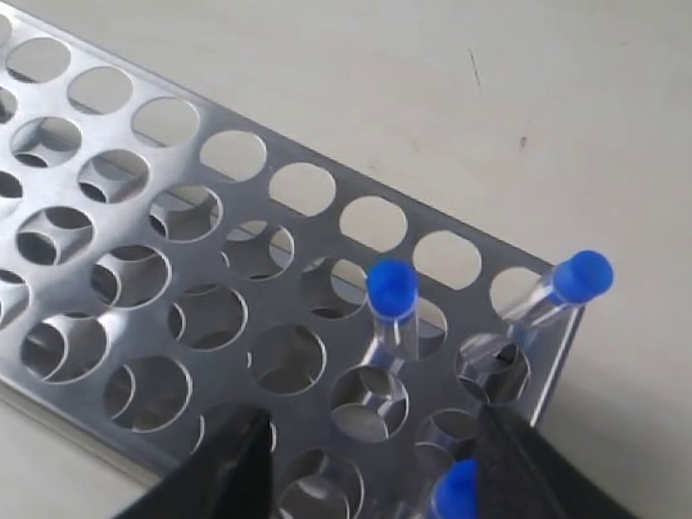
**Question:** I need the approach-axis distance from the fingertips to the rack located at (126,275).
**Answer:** around 80 mm

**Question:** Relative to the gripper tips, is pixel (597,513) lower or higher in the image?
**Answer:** lower

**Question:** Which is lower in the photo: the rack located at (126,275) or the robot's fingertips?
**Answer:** the robot's fingertips

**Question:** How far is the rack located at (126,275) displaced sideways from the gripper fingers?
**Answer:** 75 mm to the left

